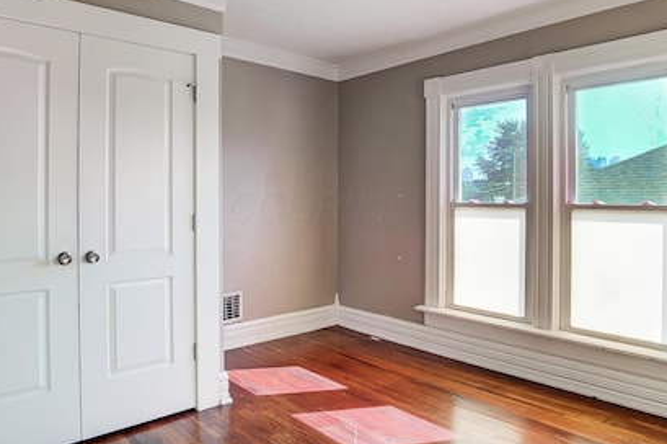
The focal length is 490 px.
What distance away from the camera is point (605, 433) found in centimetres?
265

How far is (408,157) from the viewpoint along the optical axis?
4180 millimetres

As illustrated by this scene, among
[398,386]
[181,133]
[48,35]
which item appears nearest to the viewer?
[48,35]

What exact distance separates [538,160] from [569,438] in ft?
5.67

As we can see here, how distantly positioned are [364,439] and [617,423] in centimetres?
144

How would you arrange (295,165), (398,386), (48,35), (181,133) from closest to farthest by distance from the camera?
(48,35) → (181,133) → (398,386) → (295,165)

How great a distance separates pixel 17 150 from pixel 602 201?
131 inches

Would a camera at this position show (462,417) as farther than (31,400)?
Yes

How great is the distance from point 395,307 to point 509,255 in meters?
1.16

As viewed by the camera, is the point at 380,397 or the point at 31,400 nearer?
the point at 31,400

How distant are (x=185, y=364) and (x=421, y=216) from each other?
2210 mm

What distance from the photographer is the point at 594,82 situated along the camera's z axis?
3.10 meters

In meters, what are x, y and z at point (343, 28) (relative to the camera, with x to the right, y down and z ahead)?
(0.07, -1.46, 3.62)

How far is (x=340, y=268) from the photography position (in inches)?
190

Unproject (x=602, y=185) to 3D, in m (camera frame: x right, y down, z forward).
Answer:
(1.72, -0.24, 3.11)

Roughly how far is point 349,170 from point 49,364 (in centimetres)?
300

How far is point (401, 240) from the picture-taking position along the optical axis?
425 cm

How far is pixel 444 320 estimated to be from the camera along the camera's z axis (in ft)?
12.9

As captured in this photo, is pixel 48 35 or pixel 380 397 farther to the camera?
pixel 380 397

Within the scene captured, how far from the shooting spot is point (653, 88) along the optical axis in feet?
9.45

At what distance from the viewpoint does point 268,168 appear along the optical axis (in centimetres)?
431

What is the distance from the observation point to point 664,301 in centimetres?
288

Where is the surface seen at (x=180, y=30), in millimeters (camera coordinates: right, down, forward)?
(-882, -1103, 2755)
